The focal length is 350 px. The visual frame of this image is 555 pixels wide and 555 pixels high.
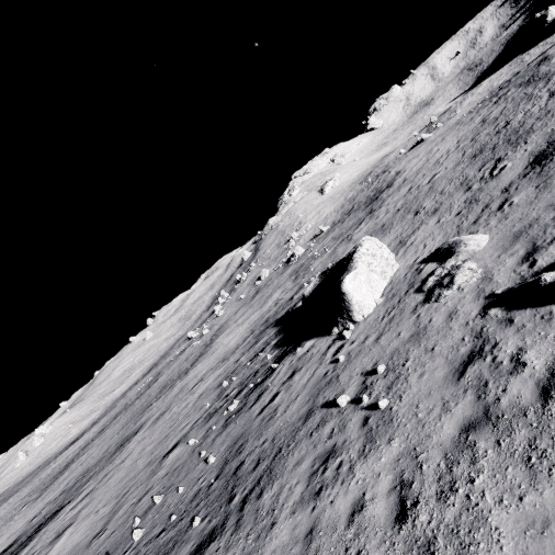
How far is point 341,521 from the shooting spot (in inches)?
275

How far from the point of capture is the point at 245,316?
4195 cm

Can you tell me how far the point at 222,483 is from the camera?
1172 centimetres

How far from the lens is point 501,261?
1063 centimetres

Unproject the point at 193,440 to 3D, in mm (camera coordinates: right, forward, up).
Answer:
(-4005, 17116, -7716)

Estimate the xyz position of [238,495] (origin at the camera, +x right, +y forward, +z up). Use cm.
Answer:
(-112, 1039, -621)

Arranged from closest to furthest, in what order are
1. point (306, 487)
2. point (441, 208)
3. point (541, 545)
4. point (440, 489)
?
point (541, 545)
point (440, 489)
point (306, 487)
point (441, 208)

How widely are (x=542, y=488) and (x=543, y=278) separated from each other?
4.79 metres

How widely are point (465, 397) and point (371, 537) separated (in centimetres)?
317

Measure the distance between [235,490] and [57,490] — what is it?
101ft

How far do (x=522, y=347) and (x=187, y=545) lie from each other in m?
10.1

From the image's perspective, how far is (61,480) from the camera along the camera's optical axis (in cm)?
3470

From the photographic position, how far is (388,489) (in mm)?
6791

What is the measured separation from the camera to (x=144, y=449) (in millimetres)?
22915

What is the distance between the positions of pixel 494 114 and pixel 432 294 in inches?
1179

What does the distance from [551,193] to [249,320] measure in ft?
95.6

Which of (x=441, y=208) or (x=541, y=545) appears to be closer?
(x=541, y=545)

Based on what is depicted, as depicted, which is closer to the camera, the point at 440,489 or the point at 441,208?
the point at 440,489

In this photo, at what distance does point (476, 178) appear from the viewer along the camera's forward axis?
816 inches

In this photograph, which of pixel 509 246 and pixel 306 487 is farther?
pixel 509 246

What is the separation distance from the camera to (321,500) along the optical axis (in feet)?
25.6

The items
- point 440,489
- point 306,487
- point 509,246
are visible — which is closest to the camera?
point 440,489

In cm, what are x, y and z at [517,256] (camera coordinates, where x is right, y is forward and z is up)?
(698, 1026, 64)
